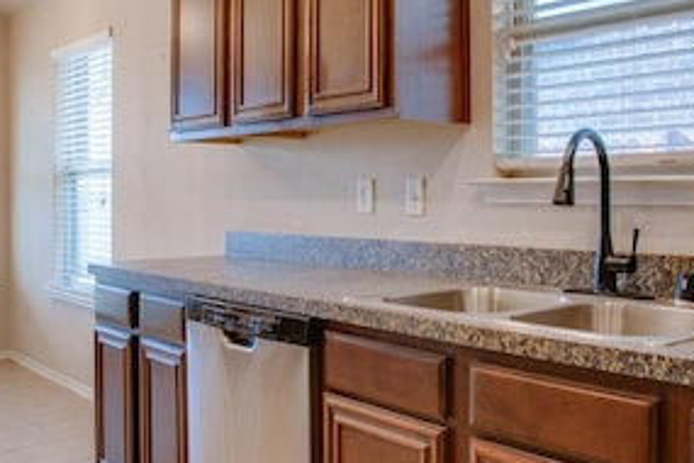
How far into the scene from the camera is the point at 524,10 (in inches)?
93.6

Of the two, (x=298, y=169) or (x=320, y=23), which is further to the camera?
(x=298, y=169)

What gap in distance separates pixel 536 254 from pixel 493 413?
0.75 metres

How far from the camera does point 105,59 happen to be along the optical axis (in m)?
4.76

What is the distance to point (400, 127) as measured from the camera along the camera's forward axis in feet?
9.11

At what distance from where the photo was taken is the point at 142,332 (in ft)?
9.46

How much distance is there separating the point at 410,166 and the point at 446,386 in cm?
114

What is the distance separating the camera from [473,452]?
1.70m

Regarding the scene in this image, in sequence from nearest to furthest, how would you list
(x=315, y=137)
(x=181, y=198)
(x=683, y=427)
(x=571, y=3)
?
1. (x=683, y=427)
2. (x=571, y=3)
3. (x=315, y=137)
4. (x=181, y=198)

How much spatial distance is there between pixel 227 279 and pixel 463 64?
3.32 feet

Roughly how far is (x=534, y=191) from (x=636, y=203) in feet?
1.06

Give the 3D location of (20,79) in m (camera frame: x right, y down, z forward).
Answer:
(-2.30, -1.09, 5.79)

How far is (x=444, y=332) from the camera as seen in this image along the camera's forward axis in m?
1.71

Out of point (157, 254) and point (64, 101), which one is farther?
point (64, 101)

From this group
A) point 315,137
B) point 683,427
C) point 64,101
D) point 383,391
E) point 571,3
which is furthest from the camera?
point 64,101

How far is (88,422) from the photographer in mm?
4440

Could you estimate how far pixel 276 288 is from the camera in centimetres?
231

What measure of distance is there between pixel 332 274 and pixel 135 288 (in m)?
0.74

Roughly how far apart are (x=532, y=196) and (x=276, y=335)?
0.84m

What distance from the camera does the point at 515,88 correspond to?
244 cm

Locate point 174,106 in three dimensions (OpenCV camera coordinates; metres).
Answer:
(-0.71, -0.53, 3.37)

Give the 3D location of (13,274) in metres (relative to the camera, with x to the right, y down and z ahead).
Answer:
(-2.39, 0.30, 5.97)
